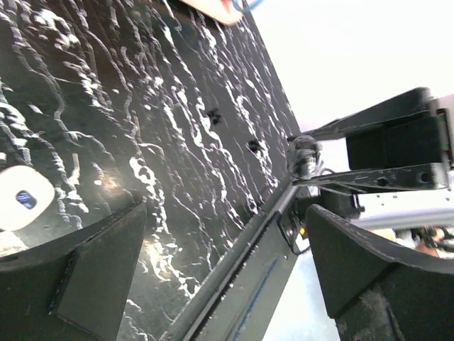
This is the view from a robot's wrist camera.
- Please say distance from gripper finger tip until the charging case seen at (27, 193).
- roughly 19.3 cm
